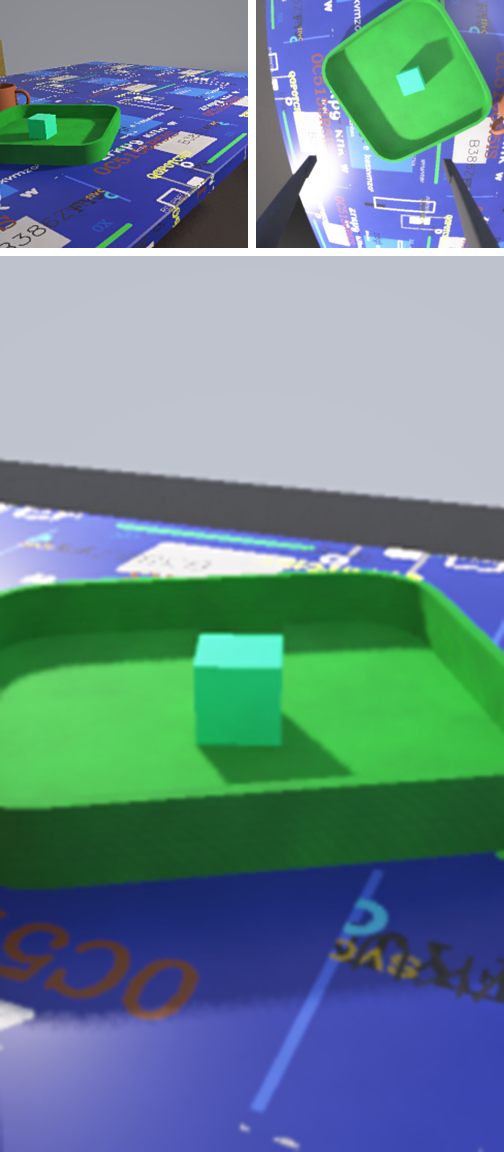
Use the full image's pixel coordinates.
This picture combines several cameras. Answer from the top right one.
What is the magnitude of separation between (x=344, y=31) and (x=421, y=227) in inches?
22.36

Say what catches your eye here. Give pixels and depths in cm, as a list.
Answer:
- block [411, 80]: 37.9 cm
- tray [379, 89]: 44.3 cm

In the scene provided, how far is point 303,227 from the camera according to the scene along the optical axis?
1.348 m

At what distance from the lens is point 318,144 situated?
0.538 metres

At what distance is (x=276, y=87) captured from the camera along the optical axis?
1.655 ft

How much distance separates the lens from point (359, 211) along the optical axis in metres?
0.600

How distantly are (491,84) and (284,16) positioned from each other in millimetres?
496

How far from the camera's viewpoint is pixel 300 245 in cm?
119.1

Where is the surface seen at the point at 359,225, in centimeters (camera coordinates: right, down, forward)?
(-7.2, 32.8, 62.8)

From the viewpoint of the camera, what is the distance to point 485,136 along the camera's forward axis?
428 millimetres

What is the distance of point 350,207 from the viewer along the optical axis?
1.975 ft

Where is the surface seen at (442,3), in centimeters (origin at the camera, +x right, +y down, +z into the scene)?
(11.7, -23.5, 34.9)

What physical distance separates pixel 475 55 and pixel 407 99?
17.0 centimetres

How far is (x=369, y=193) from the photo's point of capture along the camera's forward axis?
1.844ft
